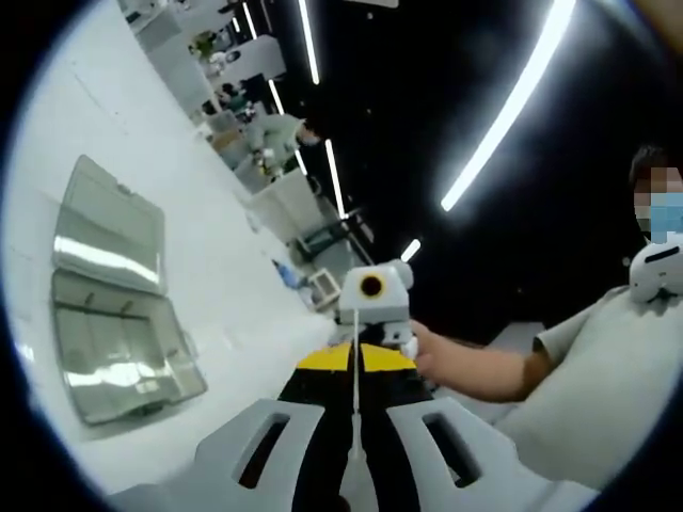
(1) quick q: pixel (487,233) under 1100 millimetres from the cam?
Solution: nope
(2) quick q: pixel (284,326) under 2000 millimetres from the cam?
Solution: yep
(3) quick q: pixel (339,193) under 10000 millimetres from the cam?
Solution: yep
